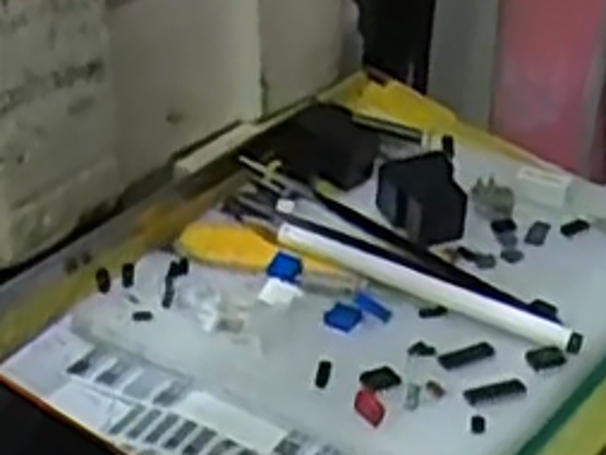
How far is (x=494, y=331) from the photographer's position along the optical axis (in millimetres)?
439

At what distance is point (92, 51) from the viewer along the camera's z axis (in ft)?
1.838

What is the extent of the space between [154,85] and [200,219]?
14.3 centimetres

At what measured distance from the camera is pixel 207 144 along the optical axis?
2.132 ft

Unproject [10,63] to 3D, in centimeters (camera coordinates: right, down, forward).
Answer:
(-11.6, -6.5, 52.9)

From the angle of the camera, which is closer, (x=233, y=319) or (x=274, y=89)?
(x=233, y=319)

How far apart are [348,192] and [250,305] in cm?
9.5

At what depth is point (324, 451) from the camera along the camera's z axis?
1.321ft

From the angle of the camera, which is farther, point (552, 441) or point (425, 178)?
point (425, 178)

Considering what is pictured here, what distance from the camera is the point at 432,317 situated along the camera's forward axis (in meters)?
0.452

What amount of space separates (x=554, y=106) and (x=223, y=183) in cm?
20.1

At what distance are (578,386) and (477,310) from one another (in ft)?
0.144

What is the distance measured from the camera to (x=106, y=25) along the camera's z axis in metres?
0.561

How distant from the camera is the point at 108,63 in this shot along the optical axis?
0.571m

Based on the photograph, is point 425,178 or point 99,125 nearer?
point 425,178

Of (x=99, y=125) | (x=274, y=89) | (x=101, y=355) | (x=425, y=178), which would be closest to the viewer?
(x=101, y=355)

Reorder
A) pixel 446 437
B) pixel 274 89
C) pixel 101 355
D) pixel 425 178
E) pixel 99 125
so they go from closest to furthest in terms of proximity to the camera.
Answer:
pixel 446 437 → pixel 101 355 → pixel 425 178 → pixel 99 125 → pixel 274 89

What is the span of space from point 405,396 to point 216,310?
0.074 metres

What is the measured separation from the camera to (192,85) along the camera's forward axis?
645 millimetres

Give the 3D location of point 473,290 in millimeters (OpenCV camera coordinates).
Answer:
(57, 21, 447)

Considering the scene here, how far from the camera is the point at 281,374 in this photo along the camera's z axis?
0.419 metres

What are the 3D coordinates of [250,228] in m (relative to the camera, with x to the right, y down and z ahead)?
(-0.019, 0.000, 0.488)

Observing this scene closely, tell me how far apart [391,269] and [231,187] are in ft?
0.272
